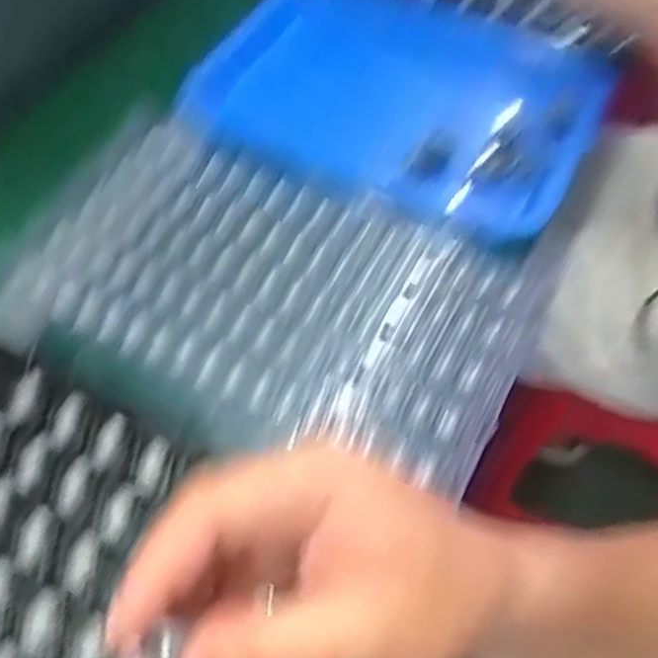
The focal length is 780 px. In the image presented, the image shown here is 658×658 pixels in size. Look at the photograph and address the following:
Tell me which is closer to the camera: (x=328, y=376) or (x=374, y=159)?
(x=328, y=376)

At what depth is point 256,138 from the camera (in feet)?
4.586

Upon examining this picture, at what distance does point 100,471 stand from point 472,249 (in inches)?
13.64

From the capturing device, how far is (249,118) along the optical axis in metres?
1.365

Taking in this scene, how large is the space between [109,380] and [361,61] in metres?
0.706

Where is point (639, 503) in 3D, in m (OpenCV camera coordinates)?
(0.456, 0.262, 1.200)

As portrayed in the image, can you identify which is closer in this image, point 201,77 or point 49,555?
point 49,555

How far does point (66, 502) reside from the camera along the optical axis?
44.6 centimetres

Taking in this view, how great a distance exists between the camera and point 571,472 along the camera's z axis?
3.853ft

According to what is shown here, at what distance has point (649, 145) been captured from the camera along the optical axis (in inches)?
40.90

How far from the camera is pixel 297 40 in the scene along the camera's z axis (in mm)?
1105

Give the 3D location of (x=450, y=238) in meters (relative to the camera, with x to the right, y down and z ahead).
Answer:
(0.094, -0.070, 0.642)

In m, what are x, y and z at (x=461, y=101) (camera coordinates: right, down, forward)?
(0.161, -0.282, 1.027)

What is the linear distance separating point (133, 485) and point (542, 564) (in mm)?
252

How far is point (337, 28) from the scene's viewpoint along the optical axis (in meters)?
1.022

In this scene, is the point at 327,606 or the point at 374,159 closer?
the point at 327,606

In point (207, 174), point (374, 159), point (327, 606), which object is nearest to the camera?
point (327, 606)

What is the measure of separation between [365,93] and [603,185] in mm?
355

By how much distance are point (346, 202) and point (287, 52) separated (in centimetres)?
59.6

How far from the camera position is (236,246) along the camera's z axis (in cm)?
58.5

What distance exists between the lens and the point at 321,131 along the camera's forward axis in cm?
131.6

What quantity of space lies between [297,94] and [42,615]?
0.987 m

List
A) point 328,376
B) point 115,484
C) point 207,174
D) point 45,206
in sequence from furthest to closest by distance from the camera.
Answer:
point 45,206 → point 207,174 → point 328,376 → point 115,484
